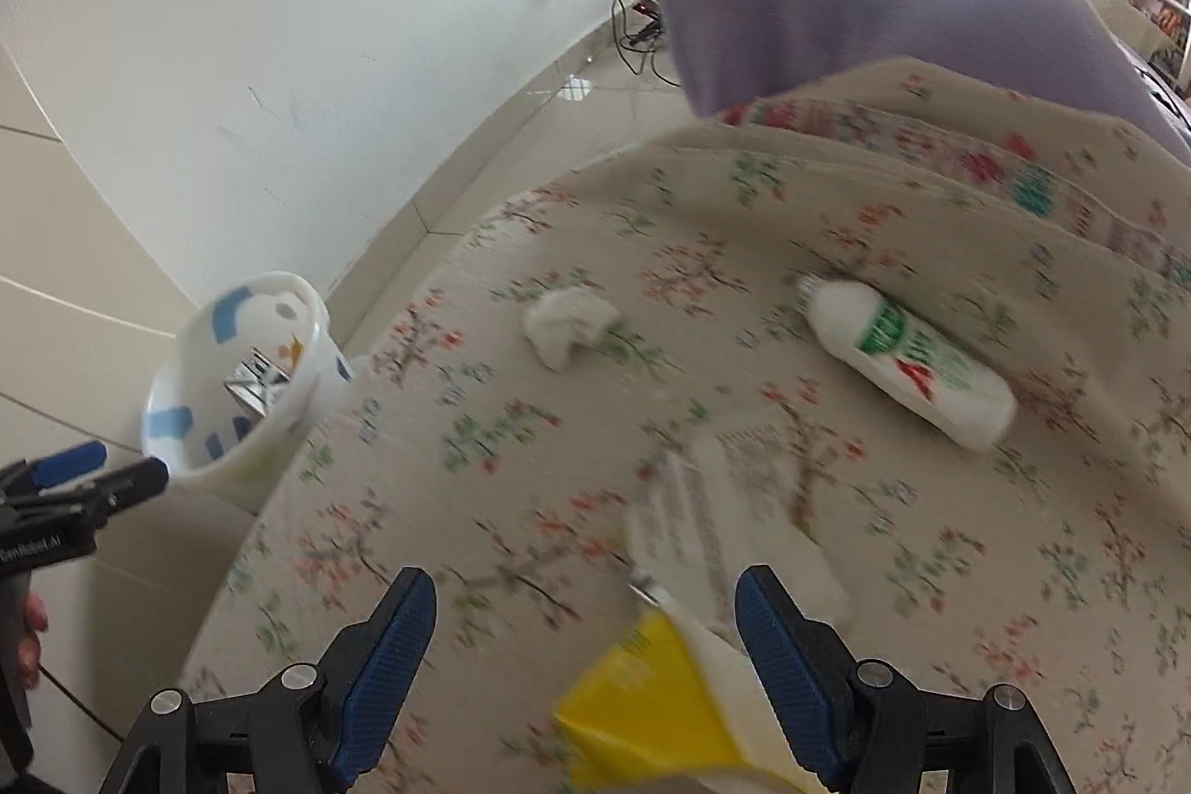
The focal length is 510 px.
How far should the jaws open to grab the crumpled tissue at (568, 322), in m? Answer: 0.040 m.
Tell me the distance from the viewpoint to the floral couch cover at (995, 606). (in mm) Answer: 157 mm.
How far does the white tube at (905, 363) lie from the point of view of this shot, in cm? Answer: 18.7 cm.
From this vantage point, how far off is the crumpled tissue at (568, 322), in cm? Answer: 22.3 cm.
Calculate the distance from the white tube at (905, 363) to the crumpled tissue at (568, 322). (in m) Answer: 0.152 m.
